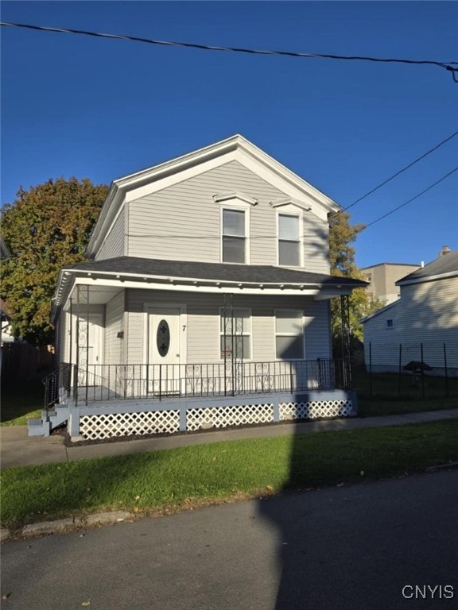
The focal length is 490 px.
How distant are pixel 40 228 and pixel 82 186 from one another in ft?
10.7

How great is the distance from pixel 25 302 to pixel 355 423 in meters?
18.7

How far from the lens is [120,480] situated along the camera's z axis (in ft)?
21.7

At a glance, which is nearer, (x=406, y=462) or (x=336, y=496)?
(x=336, y=496)

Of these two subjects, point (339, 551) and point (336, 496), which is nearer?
point (339, 551)

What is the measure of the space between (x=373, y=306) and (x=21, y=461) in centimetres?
3517

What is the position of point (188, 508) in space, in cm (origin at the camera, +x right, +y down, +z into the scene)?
(-48, 241, 578)

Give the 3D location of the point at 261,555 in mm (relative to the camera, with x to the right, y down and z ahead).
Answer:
(297, 2256, 4406)

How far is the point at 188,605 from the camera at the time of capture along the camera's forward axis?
140 inches

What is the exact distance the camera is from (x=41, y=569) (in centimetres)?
422

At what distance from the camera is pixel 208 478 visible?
668 cm

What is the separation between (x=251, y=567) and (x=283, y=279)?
28.8 feet

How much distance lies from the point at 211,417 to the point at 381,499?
18.9 ft

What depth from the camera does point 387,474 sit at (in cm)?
704

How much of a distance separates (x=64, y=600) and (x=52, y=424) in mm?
7757

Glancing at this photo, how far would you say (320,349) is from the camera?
46.2 ft

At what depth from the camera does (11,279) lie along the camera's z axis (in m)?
24.5

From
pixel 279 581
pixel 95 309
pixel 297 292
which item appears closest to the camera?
pixel 279 581

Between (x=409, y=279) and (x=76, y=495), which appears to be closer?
(x=76, y=495)

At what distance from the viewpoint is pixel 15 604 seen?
362 cm

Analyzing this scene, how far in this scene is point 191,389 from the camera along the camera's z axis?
1223 cm

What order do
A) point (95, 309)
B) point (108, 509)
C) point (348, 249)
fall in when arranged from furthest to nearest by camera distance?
point (348, 249)
point (95, 309)
point (108, 509)

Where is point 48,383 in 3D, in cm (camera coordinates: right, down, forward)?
(-472, 204, 1278)
